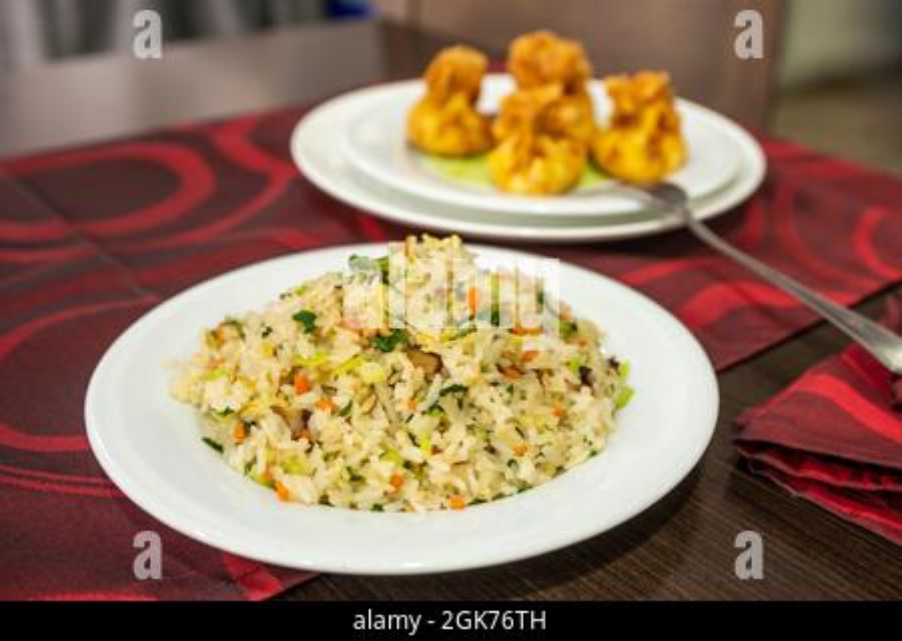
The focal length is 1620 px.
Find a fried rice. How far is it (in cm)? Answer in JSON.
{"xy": [407, 385], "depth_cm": 63.9}
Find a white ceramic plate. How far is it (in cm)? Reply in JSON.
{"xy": [391, 539], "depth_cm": 58.7}
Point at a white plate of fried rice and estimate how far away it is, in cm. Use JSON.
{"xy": [399, 405], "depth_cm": 63.9}
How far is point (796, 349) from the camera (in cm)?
78.7
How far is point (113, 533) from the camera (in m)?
0.632
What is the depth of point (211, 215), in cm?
95.2
